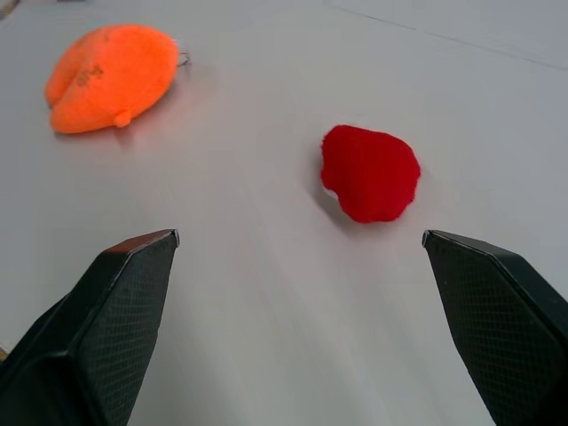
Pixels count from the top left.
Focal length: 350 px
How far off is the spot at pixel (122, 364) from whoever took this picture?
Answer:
Roughly 6.6 cm.
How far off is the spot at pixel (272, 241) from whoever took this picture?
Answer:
Roughly 21.6 cm.
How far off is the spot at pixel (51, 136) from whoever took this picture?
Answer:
Roughly 27.2 cm.
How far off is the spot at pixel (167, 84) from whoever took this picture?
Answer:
Roughly 26.8 cm.
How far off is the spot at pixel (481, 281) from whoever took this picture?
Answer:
Roughly 7.4 cm.
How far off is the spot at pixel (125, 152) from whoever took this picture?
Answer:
Roughly 26.3 cm.
